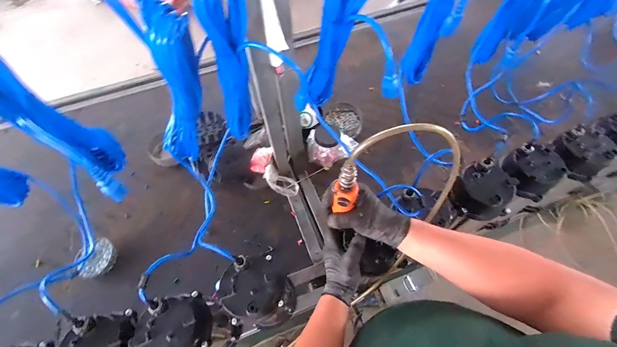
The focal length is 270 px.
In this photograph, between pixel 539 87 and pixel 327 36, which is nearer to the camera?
pixel 327 36

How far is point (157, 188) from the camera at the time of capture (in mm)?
958

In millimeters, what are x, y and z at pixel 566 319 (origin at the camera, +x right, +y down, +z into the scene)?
(328, 186, 348)

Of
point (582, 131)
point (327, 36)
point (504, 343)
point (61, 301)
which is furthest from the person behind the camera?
point (61, 301)

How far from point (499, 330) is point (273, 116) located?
1.934ft

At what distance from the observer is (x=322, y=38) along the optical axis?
1.653 ft

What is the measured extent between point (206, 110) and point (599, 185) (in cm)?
211.8

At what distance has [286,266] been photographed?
87.1cm

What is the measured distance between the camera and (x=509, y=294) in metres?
0.387

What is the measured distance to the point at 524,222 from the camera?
1615 millimetres

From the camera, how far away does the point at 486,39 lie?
71.4 centimetres

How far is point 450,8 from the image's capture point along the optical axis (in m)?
0.522

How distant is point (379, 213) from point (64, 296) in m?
0.844

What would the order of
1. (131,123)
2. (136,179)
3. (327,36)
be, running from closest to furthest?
(327,36), (136,179), (131,123)

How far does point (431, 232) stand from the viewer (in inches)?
18.16

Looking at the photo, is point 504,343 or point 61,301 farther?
point 61,301

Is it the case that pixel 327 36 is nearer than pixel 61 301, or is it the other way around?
pixel 327 36

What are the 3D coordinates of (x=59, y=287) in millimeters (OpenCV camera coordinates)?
(-658, 302, 724)

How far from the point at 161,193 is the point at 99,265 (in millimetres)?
276

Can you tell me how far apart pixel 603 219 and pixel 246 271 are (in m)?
2.113

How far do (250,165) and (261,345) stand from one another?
0.908m

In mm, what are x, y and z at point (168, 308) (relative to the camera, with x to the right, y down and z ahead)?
(-265, 256, 520)

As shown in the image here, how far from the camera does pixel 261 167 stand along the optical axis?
872 mm
